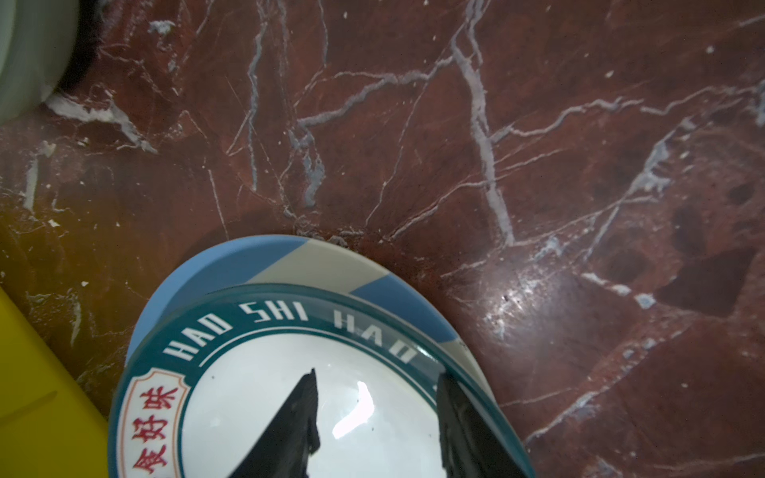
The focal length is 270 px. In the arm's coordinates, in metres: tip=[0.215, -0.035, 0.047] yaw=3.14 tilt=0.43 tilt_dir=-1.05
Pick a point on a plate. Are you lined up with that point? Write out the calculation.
Plate: at (216, 367)
Going straight down, the gripper lands at: (381, 362)
Offset right in the picture ≈ -0.080 m
Offset up in the picture ≈ -0.013 m
Picture right, in the arm's axes = (cos(yaw), sin(yaw)) = (cos(3.14), sin(3.14)) = (-1.000, 0.002)
Picture up, in the arm's axes = (-sin(yaw), cos(yaw)) = (-0.002, -1.000)
Move = offset right × picture right + offset up × picture up = -0.080 × (-1.000, 0.002) + (-0.013) × (-0.002, -1.000) = (0.080, 0.013) m
New position = tip + move = (0.215, -0.035) + (0.080, 0.013) = (0.295, -0.022) m
Length of the move = √(0.080² + 0.013²) = 0.081 m
Lined up (within 0.02 m)? 0.081 ≥ 0.02, so no
